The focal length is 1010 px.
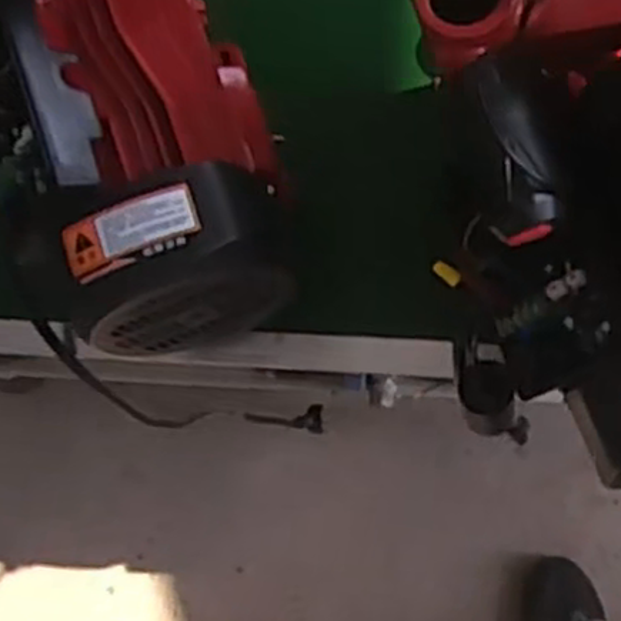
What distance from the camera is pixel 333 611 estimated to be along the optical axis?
1344 millimetres

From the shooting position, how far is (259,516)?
1335mm

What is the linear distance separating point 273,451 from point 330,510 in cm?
10.7

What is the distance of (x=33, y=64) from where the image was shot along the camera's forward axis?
1.655ft

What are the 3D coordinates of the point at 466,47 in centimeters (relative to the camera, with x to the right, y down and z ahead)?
(6.3, -10.6, 40.6)

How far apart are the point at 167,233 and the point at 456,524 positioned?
89.7 cm

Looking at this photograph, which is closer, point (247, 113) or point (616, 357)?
point (616, 357)

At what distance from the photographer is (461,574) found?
1.303m

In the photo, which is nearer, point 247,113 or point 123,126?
point 123,126

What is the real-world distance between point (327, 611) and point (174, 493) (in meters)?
0.255

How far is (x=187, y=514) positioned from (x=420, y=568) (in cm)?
30.8

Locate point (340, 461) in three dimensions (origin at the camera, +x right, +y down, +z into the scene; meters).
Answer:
(0.041, 0.194, 1.301)

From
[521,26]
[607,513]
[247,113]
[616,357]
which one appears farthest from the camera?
[607,513]

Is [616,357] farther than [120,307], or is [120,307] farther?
[120,307]

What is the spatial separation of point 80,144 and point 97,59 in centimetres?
5.1

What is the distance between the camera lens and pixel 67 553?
4.543 ft

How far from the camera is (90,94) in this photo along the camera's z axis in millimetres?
519

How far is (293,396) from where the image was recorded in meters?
1.194

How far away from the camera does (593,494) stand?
4.062ft

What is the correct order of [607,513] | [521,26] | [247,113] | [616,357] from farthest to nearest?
[607,513]
[247,113]
[616,357]
[521,26]

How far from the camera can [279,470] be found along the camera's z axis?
1.311 metres

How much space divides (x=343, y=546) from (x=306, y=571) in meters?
0.062

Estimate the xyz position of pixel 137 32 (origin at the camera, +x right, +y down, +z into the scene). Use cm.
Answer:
(-8.4, -13.9, 53.1)
